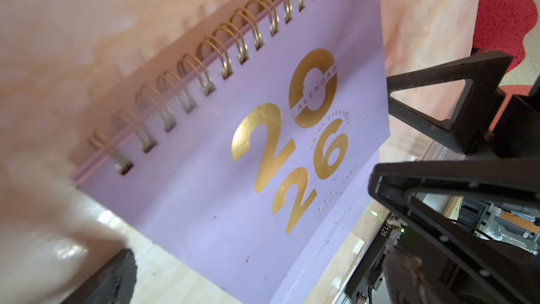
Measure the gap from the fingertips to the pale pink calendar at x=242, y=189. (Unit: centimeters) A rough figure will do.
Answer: Looks like 3 cm.
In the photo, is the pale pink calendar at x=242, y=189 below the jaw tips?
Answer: No.
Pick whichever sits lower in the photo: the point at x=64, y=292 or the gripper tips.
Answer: The point at x=64, y=292 is lower in the photo.
